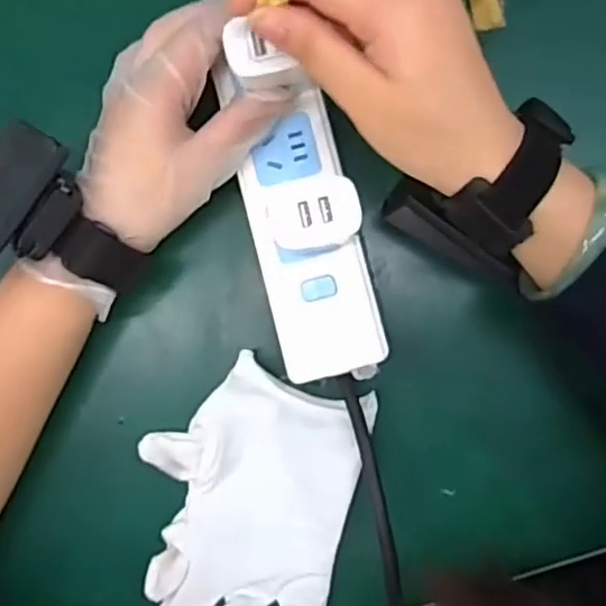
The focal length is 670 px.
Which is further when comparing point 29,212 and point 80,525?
point 80,525

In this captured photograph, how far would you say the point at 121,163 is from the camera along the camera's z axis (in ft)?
1.05

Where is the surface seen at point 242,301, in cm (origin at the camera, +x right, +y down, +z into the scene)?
(-3.3, -0.3, 38.2)

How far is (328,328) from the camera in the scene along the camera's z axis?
35.3 centimetres

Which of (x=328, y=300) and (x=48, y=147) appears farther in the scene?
(x=328, y=300)

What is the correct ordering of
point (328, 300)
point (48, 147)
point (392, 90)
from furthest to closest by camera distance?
point (328, 300)
point (48, 147)
point (392, 90)

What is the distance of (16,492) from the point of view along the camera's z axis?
0.38 metres

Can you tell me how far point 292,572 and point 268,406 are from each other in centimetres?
9.1

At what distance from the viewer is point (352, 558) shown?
0.37 m

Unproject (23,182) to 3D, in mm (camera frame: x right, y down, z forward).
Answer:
(-123, -55, 304)

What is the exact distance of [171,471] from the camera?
0.38 meters

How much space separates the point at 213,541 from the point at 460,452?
0.464ft

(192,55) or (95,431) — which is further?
(95,431)

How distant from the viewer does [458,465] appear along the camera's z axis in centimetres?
37.8

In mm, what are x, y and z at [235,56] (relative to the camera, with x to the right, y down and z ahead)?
(-31, -115, 305)

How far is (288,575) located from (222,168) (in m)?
0.22

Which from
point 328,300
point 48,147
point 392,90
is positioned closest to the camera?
point 392,90

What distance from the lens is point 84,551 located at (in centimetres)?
38.4

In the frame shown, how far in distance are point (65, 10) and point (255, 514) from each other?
0.32 meters

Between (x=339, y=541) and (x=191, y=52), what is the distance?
0.863 feet

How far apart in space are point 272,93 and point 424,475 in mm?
224

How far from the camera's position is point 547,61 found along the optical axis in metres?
0.43

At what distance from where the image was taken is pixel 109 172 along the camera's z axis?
32.1 cm
